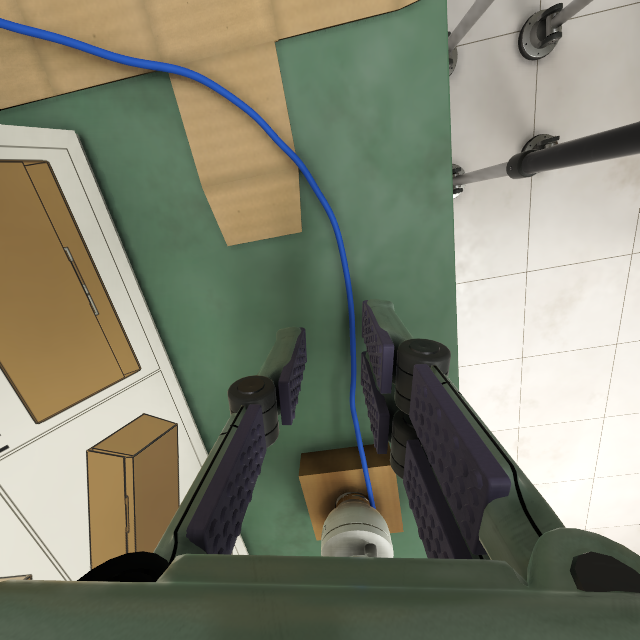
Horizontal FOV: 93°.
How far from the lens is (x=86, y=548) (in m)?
0.17

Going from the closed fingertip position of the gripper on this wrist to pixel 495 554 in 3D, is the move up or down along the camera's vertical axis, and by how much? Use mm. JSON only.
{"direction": "down", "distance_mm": 18}

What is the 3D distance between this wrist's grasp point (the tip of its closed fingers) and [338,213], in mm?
93

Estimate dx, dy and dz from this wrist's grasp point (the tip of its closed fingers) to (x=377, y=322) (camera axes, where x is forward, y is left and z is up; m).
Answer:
(-0.018, -0.015, 0.017)

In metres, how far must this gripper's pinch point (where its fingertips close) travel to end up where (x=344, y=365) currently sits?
0.08

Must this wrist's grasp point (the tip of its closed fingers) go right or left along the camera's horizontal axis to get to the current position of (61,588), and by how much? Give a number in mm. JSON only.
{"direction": "left", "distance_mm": 34}

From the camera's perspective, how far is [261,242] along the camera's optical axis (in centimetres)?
18.3

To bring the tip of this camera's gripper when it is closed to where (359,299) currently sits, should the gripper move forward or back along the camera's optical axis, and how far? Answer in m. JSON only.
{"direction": "forward", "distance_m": 0.065}

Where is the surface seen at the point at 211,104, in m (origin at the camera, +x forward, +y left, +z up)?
(0.158, 0.057, 0.113)

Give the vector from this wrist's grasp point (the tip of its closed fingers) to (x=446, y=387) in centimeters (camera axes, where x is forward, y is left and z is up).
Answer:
(-5.8, -2.4, 0.2)

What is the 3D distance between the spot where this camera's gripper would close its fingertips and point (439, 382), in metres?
0.06

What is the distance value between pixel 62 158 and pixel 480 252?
1.04m

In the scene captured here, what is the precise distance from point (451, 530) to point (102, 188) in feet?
0.74

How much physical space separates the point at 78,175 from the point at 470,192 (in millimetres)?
984

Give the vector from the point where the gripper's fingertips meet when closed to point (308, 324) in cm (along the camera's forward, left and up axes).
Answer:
(7.2, 1.4, 1.5)

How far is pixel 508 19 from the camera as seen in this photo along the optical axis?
756 mm

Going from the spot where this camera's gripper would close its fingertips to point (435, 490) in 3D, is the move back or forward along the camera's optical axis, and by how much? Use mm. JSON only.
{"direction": "back", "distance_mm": 54}

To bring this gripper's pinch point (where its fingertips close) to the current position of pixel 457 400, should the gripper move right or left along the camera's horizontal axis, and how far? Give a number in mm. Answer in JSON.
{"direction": "right", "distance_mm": 24}

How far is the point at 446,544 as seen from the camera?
0.211ft

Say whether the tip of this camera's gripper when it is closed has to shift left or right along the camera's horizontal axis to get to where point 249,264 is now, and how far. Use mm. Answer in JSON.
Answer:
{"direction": "left", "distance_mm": 50}
